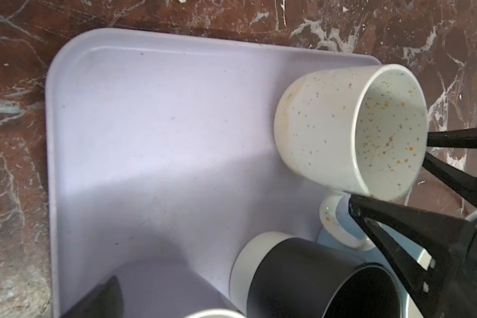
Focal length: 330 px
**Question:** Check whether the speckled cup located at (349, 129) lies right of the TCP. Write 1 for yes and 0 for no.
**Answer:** 1

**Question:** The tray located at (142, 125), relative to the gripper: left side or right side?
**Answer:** Left

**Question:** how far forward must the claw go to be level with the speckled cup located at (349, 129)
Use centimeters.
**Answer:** 12.2 cm

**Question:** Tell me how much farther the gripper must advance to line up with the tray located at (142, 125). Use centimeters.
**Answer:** 13.1 cm

